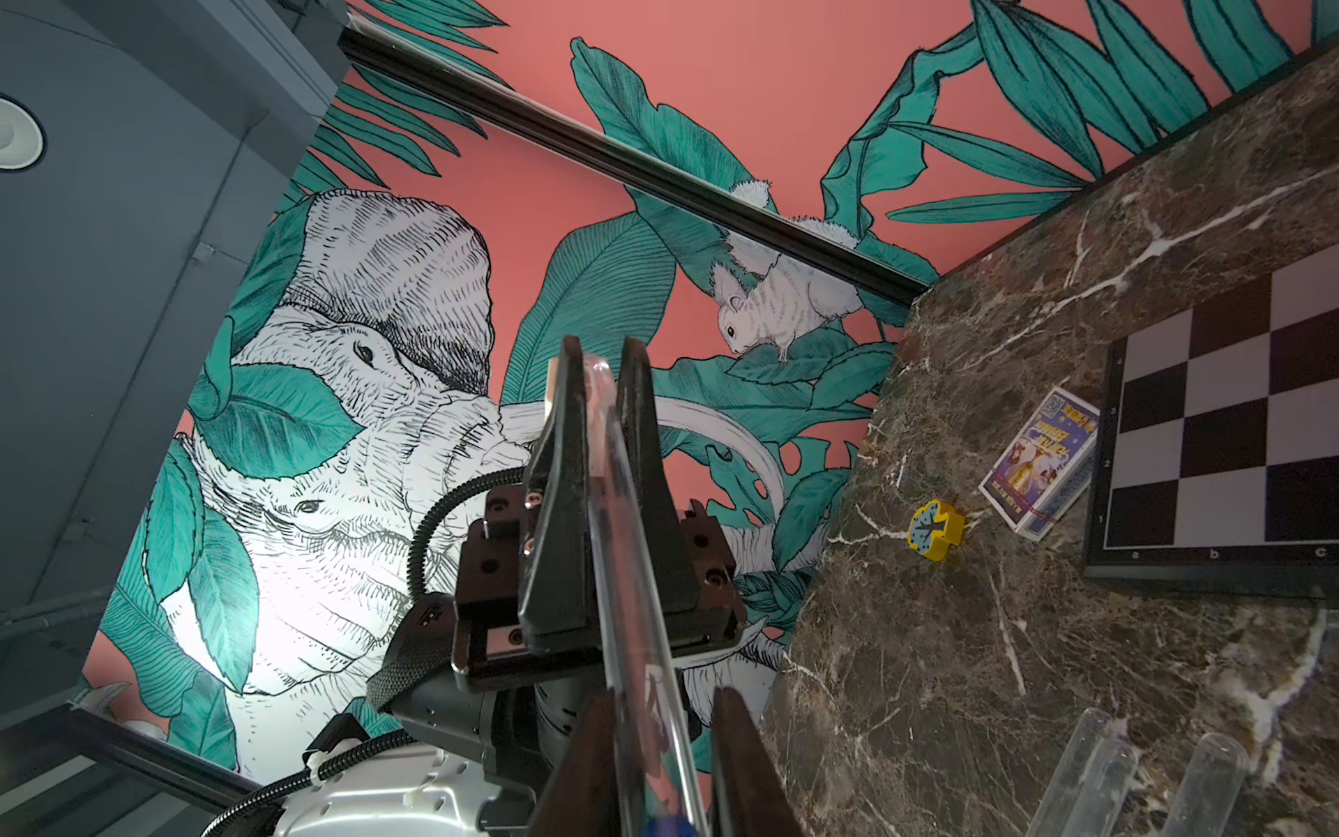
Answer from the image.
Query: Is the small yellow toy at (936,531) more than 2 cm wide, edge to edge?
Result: Yep.
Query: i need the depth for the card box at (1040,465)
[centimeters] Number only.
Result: 32.7
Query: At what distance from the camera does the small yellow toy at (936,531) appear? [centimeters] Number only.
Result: 41.3
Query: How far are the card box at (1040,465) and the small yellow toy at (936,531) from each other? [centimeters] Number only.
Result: 10.8
